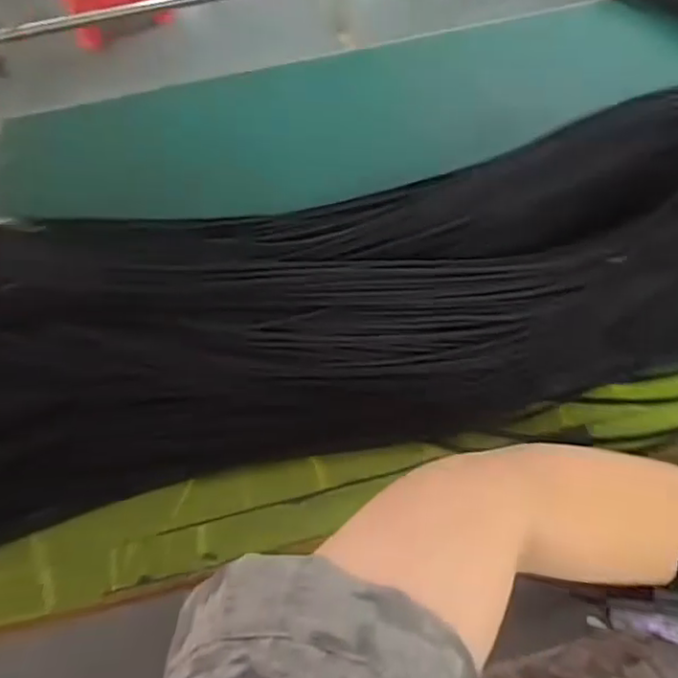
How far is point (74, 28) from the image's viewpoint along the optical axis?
1905 millimetres

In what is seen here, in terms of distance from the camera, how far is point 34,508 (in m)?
0.52

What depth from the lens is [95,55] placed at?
196.3cm

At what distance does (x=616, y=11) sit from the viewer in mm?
766

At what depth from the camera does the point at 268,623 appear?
22.4 centimetres

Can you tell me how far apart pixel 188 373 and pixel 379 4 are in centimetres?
199.3

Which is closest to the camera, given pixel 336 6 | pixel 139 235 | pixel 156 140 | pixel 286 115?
pixel 139 235

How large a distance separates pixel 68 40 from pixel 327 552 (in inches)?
81.93

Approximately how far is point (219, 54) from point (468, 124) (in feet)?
4.58

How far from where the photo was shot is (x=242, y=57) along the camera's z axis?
80.86 inches

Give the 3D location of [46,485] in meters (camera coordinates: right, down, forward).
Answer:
(-0.230, 0.114, 0.524)

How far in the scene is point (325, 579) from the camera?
0.779ft

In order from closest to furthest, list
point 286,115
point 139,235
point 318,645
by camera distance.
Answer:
point 318,645
point 139,235
point 286,115

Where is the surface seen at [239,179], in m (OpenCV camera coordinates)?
(-0.136, -0.228, 0.874)

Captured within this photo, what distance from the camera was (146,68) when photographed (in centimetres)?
202.5

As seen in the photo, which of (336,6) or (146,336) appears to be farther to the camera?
(336,6)

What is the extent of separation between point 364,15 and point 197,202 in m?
1.59

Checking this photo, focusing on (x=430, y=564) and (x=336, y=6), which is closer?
(x=430, y=564)

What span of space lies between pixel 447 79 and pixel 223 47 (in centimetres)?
137.6

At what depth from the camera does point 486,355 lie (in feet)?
1.52

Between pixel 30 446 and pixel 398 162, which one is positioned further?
pixel 398 162

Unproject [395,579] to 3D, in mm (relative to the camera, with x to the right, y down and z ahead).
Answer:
(28, 112, 297)

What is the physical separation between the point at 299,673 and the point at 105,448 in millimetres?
381
